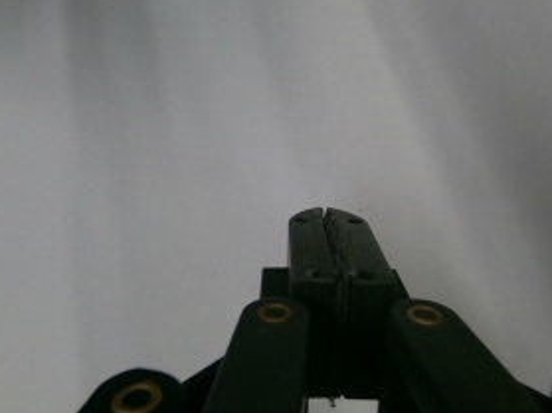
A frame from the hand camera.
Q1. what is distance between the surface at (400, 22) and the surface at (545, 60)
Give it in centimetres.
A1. Looks like 5.6 centimetres.

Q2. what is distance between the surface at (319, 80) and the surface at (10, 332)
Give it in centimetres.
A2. Looks like 15.9 centimetres.

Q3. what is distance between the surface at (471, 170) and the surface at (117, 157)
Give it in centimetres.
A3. Looks like 14.1 centimetres.

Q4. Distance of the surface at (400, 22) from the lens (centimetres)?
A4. I'd say 17.5 centimetres.

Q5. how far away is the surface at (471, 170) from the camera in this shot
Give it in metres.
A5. Close to 0.149 metres.

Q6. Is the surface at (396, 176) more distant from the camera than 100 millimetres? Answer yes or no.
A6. yes

